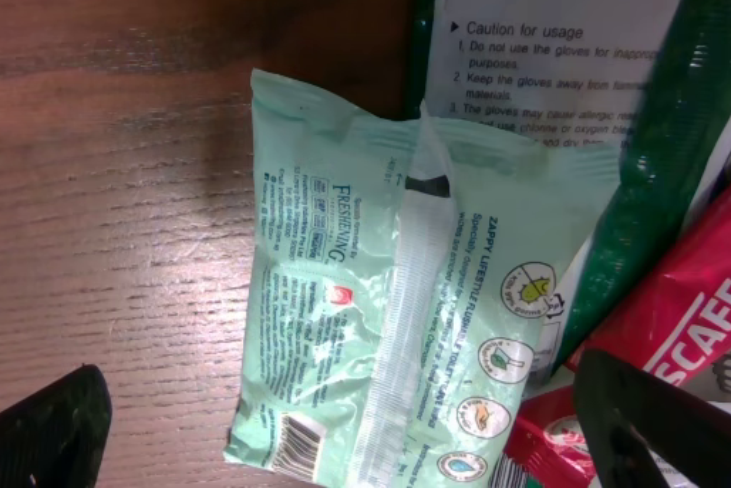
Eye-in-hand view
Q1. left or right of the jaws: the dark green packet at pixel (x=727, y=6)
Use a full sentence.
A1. In the photo, the dark green packet at pixel (x=727, y=6) is found to the right of the gripper.

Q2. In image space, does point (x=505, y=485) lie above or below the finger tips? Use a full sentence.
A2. In the picture, point (x=505, y=485) is below the finger tips.

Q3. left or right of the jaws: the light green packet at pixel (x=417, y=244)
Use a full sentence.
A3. In the photo, the light green packet at pixel (x=417, y=244) is found to the right of the gripper.

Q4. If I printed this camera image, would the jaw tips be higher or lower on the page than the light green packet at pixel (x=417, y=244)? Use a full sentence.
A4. In the camera image, the jaw tips appear lower than the light green packet at pixel (x=417, y=244).

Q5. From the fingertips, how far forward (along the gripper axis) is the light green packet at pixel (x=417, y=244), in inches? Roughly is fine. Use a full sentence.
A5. Looking down the gripper's axis, the fingertips are behind the light green packet at pixel (x=417, y=244) by 1 inch.

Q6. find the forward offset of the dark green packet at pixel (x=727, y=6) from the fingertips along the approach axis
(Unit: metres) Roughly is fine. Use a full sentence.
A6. The remaining forward travel before the fingers are even with the dark green packet at pixel (x=727, y=6) is 0.04 metres.

